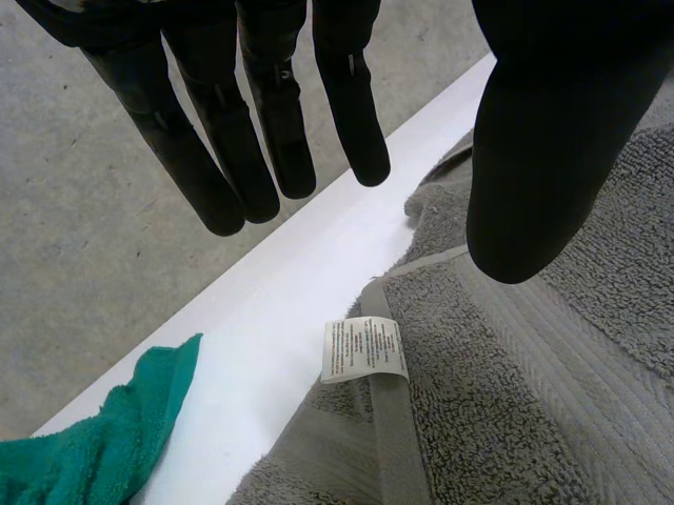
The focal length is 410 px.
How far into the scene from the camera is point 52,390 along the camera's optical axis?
556 mm

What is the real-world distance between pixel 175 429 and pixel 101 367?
344 mm

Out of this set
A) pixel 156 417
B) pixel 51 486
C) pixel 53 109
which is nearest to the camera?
pixel 51 486

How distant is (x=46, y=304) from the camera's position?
536 millimetres

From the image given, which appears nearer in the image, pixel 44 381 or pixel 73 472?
pixel 73 472

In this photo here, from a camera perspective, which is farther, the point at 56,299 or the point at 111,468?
the point at 56,299

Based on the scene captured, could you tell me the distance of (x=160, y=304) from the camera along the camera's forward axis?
60.2 cm

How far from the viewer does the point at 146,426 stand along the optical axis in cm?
31.3

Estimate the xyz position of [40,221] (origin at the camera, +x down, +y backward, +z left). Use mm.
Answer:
(-44, -518, 376)

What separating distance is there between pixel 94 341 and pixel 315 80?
0.51 m

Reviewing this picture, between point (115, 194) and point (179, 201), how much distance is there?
0.270 ft

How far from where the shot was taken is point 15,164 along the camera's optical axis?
49.6 centimetres

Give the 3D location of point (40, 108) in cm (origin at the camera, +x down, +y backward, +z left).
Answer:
(-17.9, -49.8, 36.2)

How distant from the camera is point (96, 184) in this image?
54.0 centimetres

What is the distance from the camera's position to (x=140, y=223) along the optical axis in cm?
57.4

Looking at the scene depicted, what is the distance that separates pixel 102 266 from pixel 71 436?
32.7cm

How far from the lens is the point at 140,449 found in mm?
286

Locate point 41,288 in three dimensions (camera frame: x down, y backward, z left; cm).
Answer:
(4.3, -53.0, 38.4)

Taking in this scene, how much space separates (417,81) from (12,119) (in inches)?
24.38

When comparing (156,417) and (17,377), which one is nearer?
(156,417)

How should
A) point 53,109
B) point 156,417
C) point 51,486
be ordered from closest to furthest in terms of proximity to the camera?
1. point 51,486
2. point 156,417
3. point 53,109

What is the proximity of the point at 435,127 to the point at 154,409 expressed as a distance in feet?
1.64

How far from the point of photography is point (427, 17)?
744 mm
